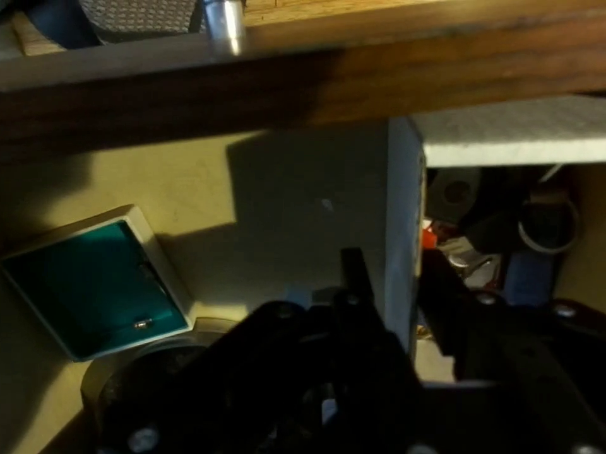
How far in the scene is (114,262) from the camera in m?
0.236

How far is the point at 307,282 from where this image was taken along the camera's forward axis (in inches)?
9.76

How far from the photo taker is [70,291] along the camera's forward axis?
0.242m

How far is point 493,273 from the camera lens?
228mm

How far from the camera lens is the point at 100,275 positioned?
0.785ft

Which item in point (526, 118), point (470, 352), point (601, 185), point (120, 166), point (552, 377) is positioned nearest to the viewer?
point (552, 377)

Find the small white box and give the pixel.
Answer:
[403, 221]

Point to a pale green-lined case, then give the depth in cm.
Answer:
(96,291), 24.3 cm

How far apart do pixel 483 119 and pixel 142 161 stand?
15.4 cm

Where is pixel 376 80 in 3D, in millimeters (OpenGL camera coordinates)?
(15, 30, -95)

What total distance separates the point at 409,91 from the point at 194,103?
0.045 metres

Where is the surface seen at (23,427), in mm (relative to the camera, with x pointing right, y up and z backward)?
(-140, -101, -233)

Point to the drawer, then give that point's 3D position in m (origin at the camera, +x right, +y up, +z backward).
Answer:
(190, 190), at (-0.054, 0.018, -0.226)

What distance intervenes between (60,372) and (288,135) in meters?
0.191

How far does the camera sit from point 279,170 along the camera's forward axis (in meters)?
0.220

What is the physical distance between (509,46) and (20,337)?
255 millimetres

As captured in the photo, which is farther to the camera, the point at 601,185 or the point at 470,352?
the point at 601,185

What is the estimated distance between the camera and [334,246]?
0.238 metres

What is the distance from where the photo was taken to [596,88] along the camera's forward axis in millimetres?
96

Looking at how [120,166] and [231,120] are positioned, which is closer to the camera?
[231,120]
